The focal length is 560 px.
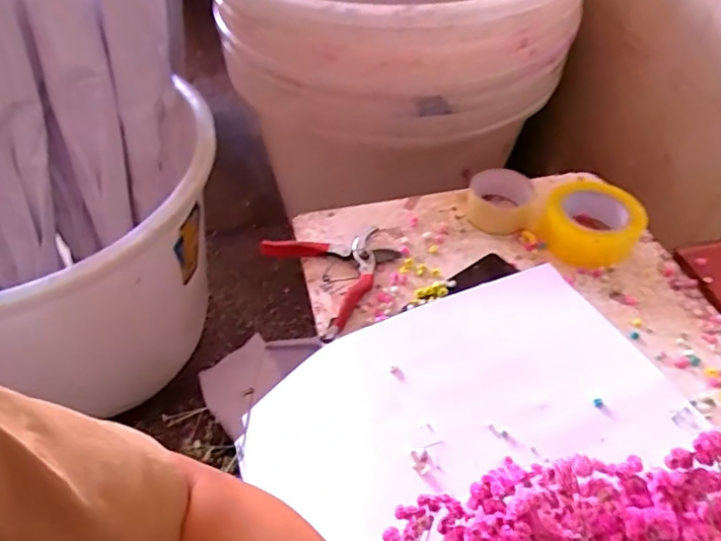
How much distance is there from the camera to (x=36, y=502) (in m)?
0.233

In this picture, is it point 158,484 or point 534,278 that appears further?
point 534,278

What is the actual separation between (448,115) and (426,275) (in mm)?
396

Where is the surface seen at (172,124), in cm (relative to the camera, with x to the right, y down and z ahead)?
(-37.2, -28.7, 108.7)

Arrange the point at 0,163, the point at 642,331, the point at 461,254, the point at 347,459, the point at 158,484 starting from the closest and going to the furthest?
the point at 158,484, the point at 347,459, the point at 642,331, the point at 461,254, the point at 0,163

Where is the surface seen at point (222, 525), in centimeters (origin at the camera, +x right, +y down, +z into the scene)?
(-8.0, 14.8, 32.0)

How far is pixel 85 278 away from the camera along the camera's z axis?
78.7 cm

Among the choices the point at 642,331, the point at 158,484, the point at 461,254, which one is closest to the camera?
the point at 158,484

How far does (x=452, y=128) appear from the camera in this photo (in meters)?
1.020

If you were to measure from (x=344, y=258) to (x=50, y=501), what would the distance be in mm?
516

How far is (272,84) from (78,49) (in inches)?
14.14

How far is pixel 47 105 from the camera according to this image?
103.7 cm

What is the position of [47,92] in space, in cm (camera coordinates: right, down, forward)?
(-59.2, -33.7, 103.3)

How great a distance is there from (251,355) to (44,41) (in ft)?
2.523

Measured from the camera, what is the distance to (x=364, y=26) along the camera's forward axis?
86.2 cm

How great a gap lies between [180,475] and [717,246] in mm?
756

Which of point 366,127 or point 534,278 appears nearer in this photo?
point 534,278

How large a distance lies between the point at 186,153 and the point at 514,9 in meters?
0.651

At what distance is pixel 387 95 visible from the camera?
3.146ft

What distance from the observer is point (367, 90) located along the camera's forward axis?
0.957 meters

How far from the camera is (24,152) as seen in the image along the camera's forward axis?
3.274 ft

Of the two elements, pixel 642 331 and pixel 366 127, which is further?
pixel 366 127

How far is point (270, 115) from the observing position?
1.139m
